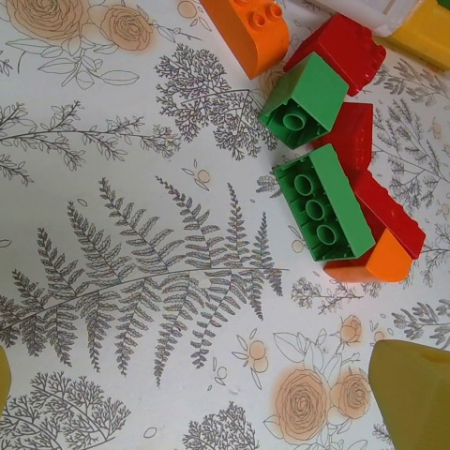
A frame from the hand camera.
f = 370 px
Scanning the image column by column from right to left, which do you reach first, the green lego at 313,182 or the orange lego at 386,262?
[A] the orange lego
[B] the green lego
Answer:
A
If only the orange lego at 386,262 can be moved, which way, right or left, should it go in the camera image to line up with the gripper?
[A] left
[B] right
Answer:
A
